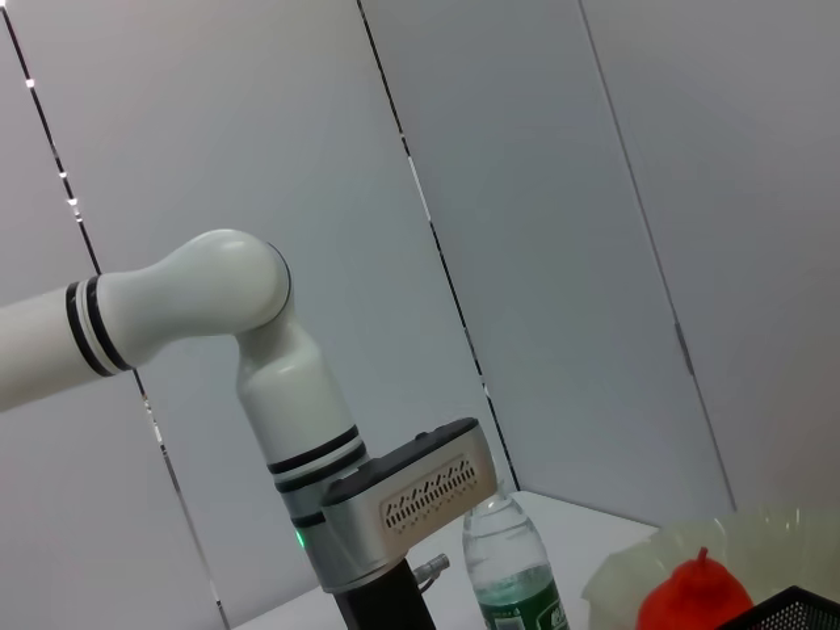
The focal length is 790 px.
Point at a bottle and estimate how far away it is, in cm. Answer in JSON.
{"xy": [505, 578], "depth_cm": 57.6}
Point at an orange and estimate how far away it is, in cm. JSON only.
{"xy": [693, 597], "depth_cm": 54.4}
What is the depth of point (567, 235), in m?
0.794
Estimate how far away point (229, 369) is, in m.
0.941
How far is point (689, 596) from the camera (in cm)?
54.5
